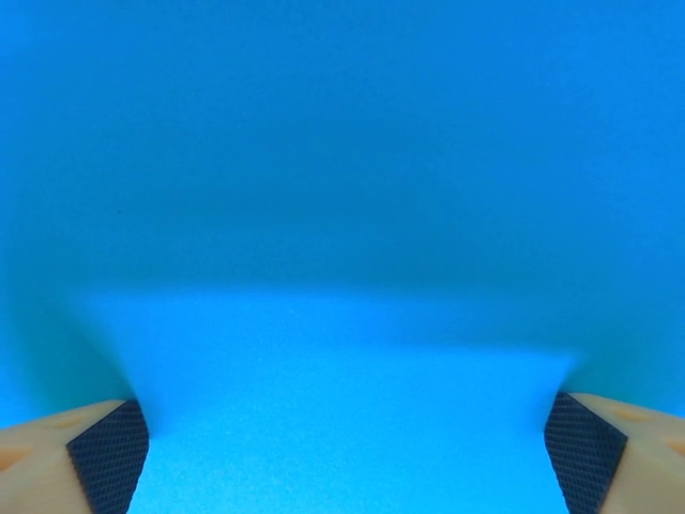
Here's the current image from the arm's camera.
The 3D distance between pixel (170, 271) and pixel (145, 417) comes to 3.7 cm.
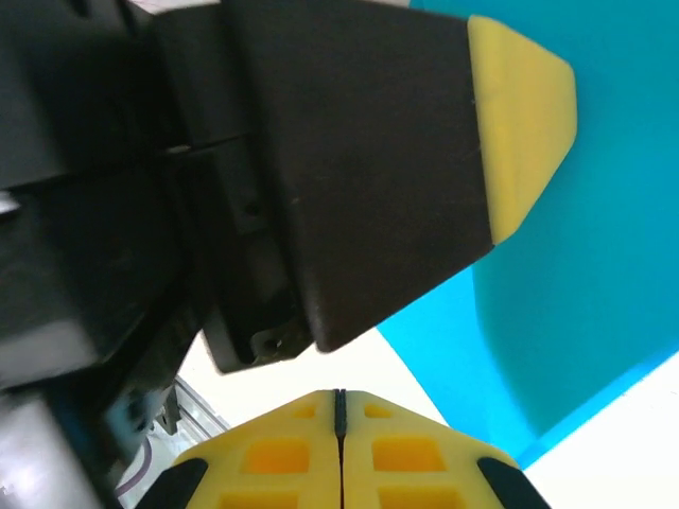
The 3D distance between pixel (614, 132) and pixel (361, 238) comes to 6.2 cm.
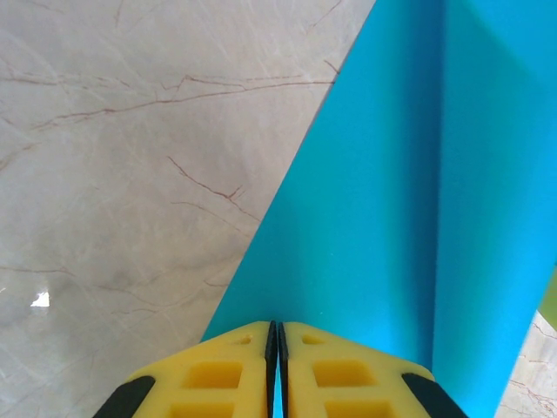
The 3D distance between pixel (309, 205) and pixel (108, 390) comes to 6.7 cm.
